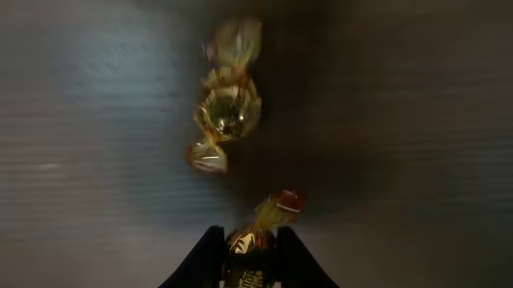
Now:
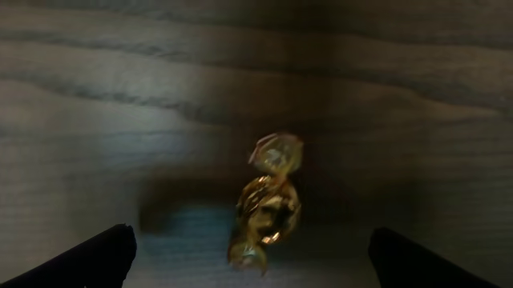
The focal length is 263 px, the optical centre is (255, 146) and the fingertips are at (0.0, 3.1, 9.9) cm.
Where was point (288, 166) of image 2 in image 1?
[247, 55]
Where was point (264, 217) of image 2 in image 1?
[222, 110]
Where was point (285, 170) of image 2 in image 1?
[244, 59]
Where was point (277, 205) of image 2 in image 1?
[234, 94]
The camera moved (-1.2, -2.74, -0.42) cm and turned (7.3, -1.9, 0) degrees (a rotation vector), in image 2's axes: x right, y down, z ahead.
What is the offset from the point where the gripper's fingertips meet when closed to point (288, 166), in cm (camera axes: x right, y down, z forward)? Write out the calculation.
In image 1: (247, 55)
Lens distortion: small
Without the rotation = (247, 55) rotated by (-7.3, 1.9, 0) degrees = (256, 91)
Parallax in y = 91 - 166 = -75 px
Pixels from centre = 91 - 146 = -55 px
Depth = (focal length * move down - pixels from centre * move ahead) / parallax = (263 * (-2.74) - (-55) * (-0.42)) / (-75) = (-720.62 - 23.1) / (-75) = -743.72 / (-75) = 9.9 cm
Right of the camera = (x - centre x) * depth / focal length = (288 - 255) * 9.9 / 263 = 1.2 cm
Down from the camera = (y - centre y) * depth / focal length = (166 - 146) * 9.9 / 263 = 0.8 cm
Offset = (right, down, depth) - fingertips = (1.2, 0.8, 9.9) - (0.0, 3.1, 9.9) = (1.2, -2.3, 0.0) cm
Between the fingers? no
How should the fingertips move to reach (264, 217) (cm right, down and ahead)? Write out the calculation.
In image 1: (222, 110)
Lens distortion: small
Without the rotation = (222, 110) rotated by (-7.3, 1.9, 0) degrees = (231, 144)
Parallax in y = 144 - 217 = -73 px
Pixels from centre = 144 - 146 = -2 px
Depth = (focal length * move down - pixels from centre * move ahead) / parallax = (263 * (-2.74) - (-2) * (-0.42)) / (-73) = (-720.62 - 0.84) / (-73) = -721.46 / (-73) = 9.9 cm
Right of the camera = (x - centre x) * depth / focal length = (264 - 255) * 9.9 / 263 = 0.3 cm
Down from the camera = (y - centre y) * depth / focal length = (217 - 146) * 9.9 / 263 = 2.7 cm
Offset = (right, down, depth) - fingertips = (0.3, 2.7, 9.9) - (0.0, 3.1, 9.9) = (0.3, -0.4, 0.0) cm
Between the fingers? yes
